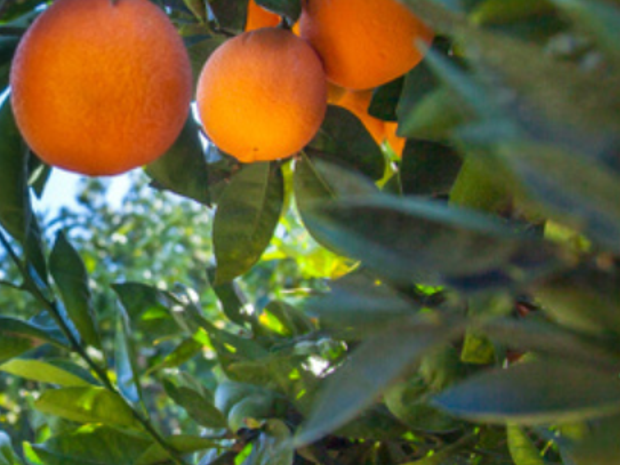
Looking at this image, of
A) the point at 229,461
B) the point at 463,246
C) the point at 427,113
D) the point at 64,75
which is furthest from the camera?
the point at 229,461

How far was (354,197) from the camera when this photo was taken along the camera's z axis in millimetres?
394

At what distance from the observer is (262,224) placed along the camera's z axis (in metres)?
1.05

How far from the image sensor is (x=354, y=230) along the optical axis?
391 millimetres

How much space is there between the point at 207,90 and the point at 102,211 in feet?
12.6

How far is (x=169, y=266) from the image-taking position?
4142mm

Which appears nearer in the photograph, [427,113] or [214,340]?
[427,113]

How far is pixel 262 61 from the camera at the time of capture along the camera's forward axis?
2.92ft

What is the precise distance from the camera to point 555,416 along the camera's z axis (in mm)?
391

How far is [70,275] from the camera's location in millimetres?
893

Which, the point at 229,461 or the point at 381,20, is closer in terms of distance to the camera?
the point at 381,20

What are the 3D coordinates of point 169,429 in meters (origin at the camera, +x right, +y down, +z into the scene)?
(-0.38, 0.53, 3.19)

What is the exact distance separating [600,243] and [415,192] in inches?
24.3

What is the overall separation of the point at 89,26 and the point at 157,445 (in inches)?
15.5

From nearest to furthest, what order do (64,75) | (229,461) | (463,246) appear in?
(463,246) → (64,75) → (229,461)

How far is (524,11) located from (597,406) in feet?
0.43

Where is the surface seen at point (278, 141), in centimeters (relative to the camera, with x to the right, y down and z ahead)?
(-3, -7, 89)

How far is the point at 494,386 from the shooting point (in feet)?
1.37

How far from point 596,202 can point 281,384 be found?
69cm

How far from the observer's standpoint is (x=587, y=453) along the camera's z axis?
0.40 meters

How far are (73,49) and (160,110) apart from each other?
0.08 metres

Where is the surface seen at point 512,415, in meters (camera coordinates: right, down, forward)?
(0.06, 0.06, 0.40)
